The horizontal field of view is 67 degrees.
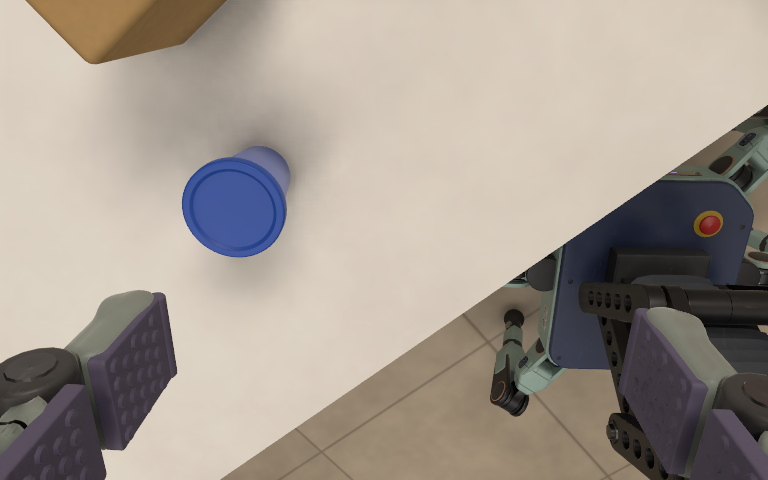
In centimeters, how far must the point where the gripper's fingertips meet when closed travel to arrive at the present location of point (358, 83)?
30.2

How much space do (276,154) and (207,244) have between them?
88 millimetres

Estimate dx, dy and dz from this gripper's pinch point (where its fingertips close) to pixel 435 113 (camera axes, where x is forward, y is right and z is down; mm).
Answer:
(277, 34, -113)

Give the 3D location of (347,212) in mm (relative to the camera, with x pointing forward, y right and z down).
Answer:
(447, -28, -21)

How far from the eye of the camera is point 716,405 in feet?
0.35

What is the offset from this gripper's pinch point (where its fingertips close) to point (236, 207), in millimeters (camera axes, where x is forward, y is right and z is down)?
(226, -95, -44)

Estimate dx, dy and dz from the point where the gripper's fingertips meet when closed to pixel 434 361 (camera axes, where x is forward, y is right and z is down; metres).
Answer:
(1.310, 0.123, 0.278)

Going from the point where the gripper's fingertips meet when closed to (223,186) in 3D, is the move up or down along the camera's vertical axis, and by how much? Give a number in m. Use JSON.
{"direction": "up", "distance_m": 0.056}

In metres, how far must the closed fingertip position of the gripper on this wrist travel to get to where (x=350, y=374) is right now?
0.38

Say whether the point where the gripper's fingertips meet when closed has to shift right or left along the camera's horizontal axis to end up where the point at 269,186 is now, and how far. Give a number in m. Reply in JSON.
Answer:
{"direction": "left", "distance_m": 0.073}

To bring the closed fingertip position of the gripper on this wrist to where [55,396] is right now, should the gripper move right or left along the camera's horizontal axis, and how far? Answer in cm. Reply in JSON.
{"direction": "left", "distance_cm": 5.9}

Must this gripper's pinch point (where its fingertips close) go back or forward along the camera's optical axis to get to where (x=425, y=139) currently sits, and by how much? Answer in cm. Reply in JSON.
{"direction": "forward", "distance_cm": 28.5}

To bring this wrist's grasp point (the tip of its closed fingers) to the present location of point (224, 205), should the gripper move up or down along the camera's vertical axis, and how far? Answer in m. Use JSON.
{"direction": "up", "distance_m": 0.045}

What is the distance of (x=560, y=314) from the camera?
105.2 centimetres

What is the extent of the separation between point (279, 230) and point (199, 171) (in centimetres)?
6.0

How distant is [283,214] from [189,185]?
0.06m

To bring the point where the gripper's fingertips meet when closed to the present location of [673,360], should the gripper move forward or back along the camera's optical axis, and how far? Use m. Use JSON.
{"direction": "back", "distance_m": 0.025}

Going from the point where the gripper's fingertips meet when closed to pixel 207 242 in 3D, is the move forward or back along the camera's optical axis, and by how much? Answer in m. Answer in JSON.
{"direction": "forward", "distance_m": 0.234}

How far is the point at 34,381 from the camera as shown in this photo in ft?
0.34

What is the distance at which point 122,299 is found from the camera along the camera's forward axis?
0.13 m
